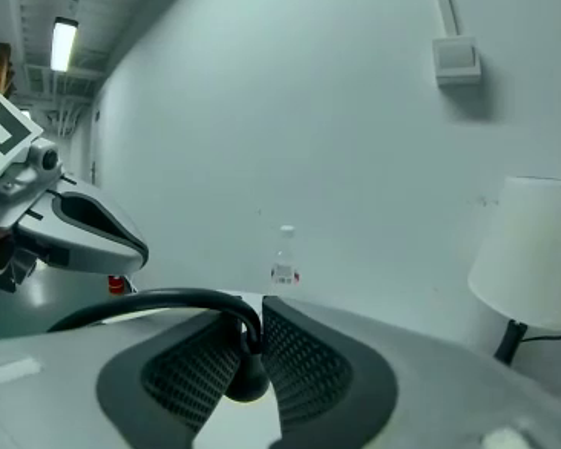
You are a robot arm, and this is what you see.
Quick one: depth of the spot at [60, 37] (millimeters)? Leave out the unit. 1048
Which is closer to the camera if you compare the spot at [161, 212] and the spot at [249, 183]? spot at [249, 183]
How far into the scene is the spot at [60, 137], counting from the camera (millimeters)? Leave out the unit. 3666
Is the spot at [347, 304] nearer to the point the photo was taken from than the spot at [291, 308]? Return a boolean. False
distance camera the spot at [158, 172]
Use millimeters. Leave out the unit. 1145
What distance is there between the spot at [158, 172] and the spot at [347, 304] (millimeters)? Leave out the unit. 1115
